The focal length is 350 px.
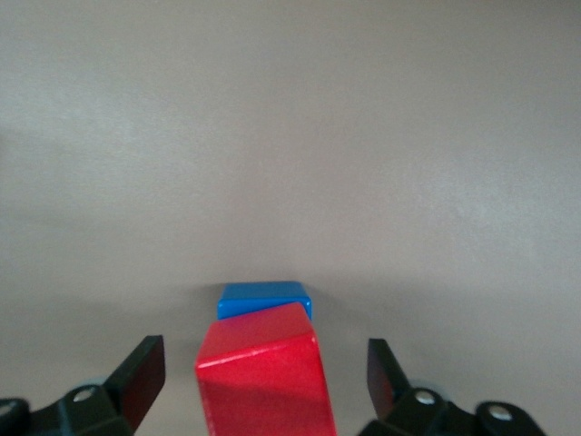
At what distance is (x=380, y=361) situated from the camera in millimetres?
127

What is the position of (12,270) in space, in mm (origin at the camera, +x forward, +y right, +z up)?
(217, -175, -32)

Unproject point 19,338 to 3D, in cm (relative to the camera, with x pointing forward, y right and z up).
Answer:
(21.8, -17.1, -7.4)

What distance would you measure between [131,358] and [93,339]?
118 mm

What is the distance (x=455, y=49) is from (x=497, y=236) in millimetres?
135

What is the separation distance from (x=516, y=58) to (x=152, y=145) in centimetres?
25.8

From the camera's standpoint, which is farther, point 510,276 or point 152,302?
point 510,276

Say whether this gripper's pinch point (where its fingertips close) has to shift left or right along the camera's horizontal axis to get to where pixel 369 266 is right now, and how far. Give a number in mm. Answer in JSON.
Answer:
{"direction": "right", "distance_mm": 64}

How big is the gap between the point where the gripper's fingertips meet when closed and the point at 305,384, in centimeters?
2.9

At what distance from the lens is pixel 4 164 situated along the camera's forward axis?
214 mm

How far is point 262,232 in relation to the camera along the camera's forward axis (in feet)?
0.761

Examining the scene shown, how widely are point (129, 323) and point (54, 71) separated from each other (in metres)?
0.165

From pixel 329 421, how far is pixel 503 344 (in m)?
0.176

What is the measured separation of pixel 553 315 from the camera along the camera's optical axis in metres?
0.256

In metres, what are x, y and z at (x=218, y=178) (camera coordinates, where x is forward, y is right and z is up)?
(0.228, -0.048, 0.027)

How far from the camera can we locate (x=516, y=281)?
0.252m

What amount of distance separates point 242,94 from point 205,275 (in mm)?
121

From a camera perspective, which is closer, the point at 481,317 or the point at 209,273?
the point at 209,273

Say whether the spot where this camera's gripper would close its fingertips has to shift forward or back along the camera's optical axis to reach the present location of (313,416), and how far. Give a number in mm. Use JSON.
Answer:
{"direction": "back", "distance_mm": 22}

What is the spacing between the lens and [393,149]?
9.43 inches

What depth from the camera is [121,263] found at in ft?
0.732

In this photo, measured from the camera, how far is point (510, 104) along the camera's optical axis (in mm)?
248

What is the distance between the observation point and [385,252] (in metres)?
0.241

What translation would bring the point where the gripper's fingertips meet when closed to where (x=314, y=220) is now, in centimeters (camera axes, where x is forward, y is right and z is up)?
(7.2, 2.5, 5.9)
